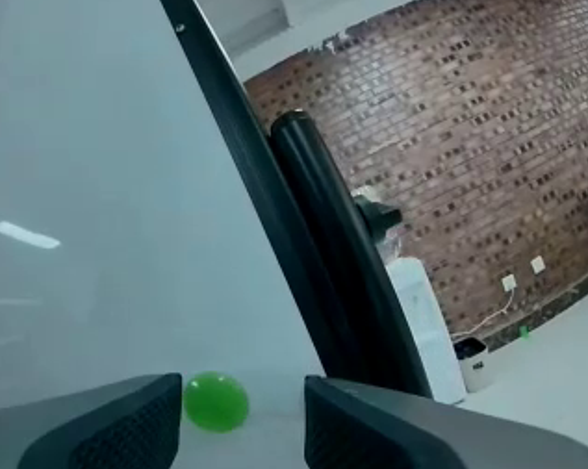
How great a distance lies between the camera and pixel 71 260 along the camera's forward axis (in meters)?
0.12

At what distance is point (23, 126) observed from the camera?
12.6 centimetres

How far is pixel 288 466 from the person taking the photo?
0.11 meters

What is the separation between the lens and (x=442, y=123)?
1.82 meters

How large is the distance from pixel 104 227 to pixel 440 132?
7.082ft

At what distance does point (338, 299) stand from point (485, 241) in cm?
208.6

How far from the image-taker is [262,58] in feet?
6.90

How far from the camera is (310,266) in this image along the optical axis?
0.392 ft

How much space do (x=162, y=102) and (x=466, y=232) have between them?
2081 millimetres

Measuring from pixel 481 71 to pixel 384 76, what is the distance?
0.72 metres

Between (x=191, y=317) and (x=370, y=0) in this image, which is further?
(x=370, y=0)

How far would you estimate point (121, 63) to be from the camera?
129 millimetres

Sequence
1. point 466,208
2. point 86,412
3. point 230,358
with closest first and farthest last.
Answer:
1. point 86,412
2. point 230,358
3. point 466,208

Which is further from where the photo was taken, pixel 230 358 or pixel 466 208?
pixel 466 208

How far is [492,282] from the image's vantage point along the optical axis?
5.724ft

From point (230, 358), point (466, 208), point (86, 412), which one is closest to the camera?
point (86, 412)

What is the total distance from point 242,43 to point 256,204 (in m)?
2.55

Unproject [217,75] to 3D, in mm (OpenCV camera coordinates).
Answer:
(-37, -83, 129)

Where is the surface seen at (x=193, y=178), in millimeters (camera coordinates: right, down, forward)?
(-46, -26, 123)

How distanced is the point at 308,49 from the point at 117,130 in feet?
7.95

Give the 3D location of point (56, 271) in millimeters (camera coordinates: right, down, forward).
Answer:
(-128, 21, 118)

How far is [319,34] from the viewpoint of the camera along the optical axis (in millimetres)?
1994
